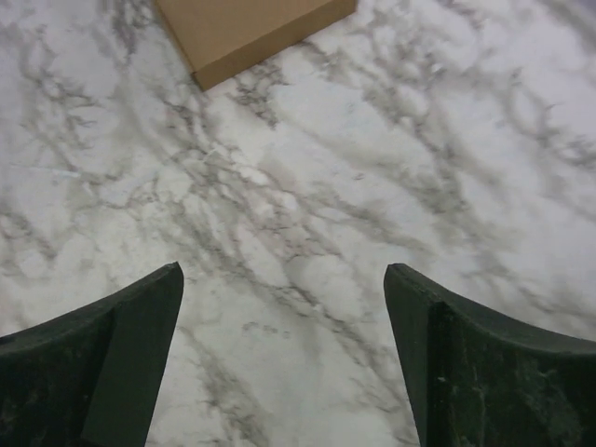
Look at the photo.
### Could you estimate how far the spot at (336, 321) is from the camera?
32.8 centimeters

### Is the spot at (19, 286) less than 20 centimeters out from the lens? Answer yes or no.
no

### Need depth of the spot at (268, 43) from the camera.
39.6 centimeters

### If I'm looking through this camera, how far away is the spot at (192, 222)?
36.6 centimeters

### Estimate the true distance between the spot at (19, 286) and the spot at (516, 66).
56.1 centimeters

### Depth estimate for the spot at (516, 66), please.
38.3 centimeters

